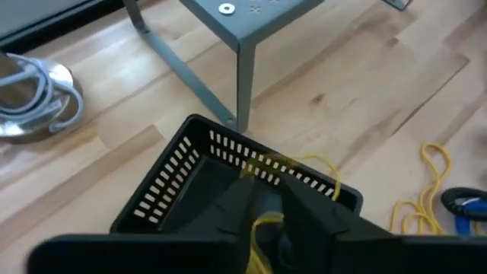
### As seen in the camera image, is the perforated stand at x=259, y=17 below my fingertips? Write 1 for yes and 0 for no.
0

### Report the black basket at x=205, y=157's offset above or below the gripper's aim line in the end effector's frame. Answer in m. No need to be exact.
0.05 down

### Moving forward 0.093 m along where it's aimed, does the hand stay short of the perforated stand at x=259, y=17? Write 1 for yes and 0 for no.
0

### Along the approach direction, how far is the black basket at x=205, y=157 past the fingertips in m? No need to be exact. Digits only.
0.13

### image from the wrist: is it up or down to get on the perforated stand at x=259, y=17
up

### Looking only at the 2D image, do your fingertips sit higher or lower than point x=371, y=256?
higher

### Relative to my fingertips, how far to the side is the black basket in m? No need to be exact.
0.05 to the left

